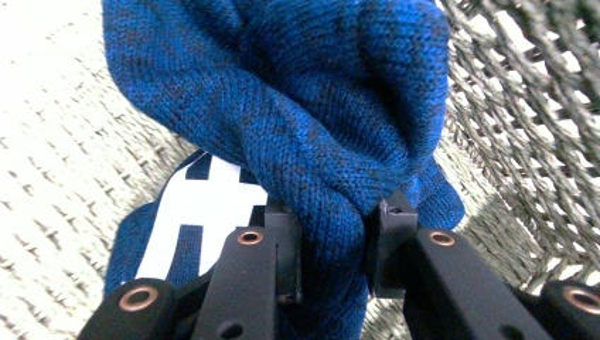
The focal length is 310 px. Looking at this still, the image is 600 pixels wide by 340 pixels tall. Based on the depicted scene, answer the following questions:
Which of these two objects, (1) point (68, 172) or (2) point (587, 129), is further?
(1) point (68, 172)

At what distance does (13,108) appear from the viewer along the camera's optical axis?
0.472ft

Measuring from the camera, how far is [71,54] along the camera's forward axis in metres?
0.149

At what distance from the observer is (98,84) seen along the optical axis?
0.492ft

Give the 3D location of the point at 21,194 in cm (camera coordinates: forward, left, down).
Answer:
(14.2, 13.0, 1.1)

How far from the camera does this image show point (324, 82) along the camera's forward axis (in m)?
0.087

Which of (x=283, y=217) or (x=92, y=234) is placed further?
(x=92, y=234)

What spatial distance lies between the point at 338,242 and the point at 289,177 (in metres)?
0.022

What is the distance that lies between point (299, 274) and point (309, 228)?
0.012 metres

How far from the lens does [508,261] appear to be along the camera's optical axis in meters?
0.177

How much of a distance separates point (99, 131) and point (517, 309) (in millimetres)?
171

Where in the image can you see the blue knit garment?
(304, 121)

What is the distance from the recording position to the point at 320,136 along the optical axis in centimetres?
8.1

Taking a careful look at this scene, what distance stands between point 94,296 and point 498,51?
0.206 m

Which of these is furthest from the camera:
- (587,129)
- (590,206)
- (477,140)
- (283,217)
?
(477,140)

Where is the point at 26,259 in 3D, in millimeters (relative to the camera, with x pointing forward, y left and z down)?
(140, 126, 41)

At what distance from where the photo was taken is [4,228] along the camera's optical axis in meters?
0.140

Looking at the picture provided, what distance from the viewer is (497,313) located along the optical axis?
2.00 inches
